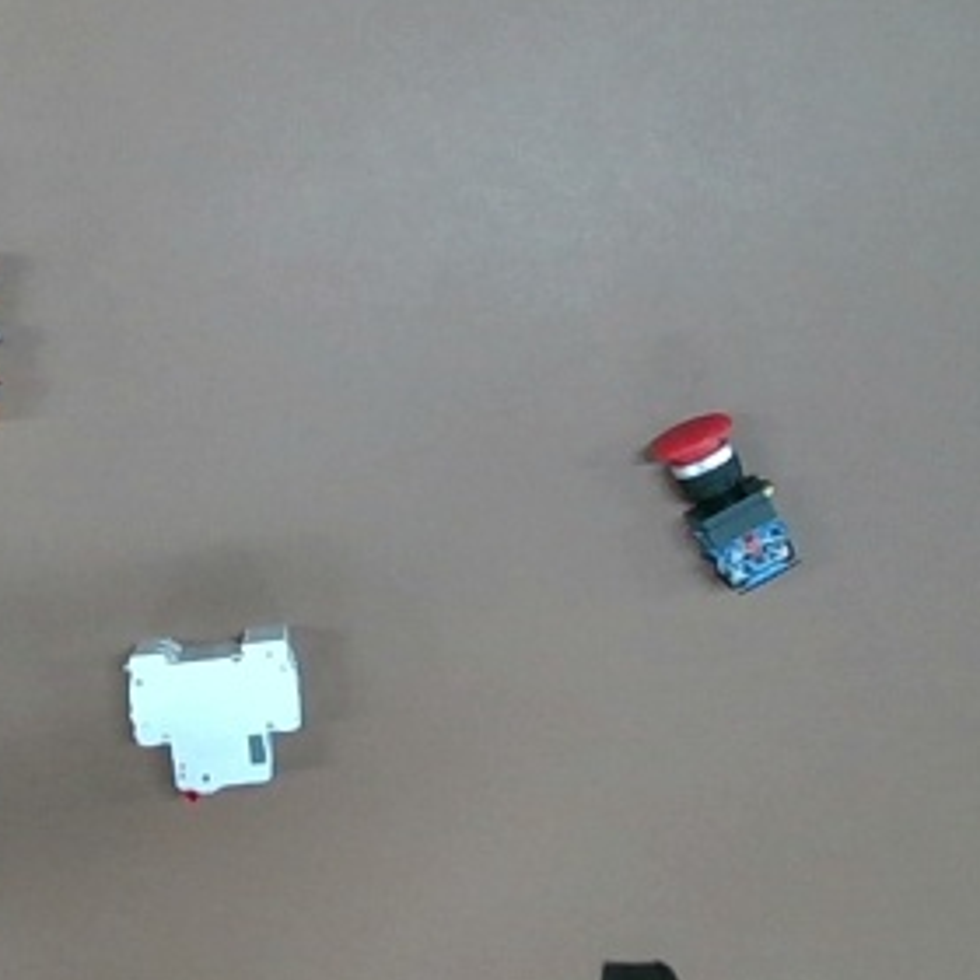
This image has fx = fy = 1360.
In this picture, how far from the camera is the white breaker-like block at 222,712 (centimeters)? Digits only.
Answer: 62.6
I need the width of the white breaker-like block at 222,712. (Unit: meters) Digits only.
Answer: 0.077
